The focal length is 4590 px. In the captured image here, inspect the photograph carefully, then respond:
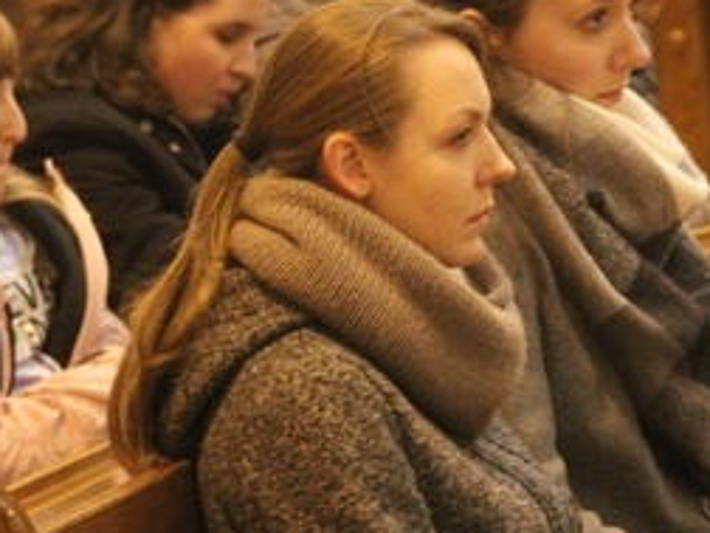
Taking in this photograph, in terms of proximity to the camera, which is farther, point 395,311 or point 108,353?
point 108,353

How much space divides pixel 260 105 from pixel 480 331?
0.36 metres

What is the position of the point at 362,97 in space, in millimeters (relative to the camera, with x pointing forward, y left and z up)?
(4556, -7, 168)

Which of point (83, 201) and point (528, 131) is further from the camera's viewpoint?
point (83, 201)

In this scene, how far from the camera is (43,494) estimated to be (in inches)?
174

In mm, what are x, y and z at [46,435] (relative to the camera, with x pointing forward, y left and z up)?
(6029, 404, -222)

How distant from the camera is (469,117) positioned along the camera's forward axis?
4630 mm

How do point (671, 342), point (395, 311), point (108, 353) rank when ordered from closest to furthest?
point (395, 311) < point (671, 342) < point (108, 353)

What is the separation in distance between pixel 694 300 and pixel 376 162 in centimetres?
94

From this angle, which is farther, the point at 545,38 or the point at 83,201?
the point at 83,201

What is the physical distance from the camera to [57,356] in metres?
6.60

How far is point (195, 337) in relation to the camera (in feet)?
14.5

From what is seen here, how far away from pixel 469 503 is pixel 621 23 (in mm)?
1235

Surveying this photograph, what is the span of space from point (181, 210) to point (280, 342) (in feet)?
9.16

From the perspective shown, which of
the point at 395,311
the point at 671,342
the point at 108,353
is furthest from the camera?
the point at 108,353

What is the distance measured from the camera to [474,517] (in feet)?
14.4

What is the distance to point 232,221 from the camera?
4535 millimetres

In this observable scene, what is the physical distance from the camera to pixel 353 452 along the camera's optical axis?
4.23 metres

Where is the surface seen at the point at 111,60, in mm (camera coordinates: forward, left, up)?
(7132, 379, 320)

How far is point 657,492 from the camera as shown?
5276 mm

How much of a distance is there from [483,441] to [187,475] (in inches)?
12.7

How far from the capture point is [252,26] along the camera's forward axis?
284 inches

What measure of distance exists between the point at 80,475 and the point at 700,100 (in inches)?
194
